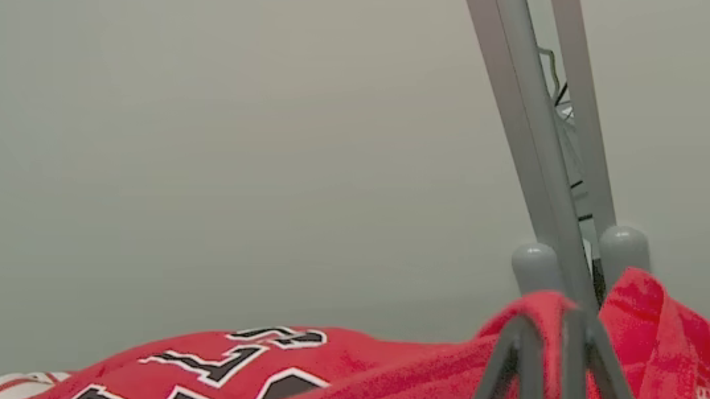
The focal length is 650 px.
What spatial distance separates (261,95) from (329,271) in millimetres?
152

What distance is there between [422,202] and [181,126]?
0.631 ft

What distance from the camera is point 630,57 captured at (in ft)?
1.35

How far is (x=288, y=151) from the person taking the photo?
54.0 centimetres

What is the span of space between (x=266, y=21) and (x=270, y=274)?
212 mm

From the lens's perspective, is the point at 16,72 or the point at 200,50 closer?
the point at 200,50

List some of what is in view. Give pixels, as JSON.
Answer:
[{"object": "grey upright post", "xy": [517, 79]}]

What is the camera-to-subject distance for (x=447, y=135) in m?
0.48

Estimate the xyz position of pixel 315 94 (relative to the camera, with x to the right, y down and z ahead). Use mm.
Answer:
(-26, -74, 509)

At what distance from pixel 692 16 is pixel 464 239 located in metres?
0.24

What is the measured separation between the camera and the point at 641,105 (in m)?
0.42

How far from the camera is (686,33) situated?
0.39 metres

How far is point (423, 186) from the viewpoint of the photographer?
512 mm

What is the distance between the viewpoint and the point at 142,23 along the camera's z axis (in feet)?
1.75

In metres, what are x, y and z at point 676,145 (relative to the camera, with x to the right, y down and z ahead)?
(0.220, -0.041, 0.427)

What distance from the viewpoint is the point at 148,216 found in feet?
2.01
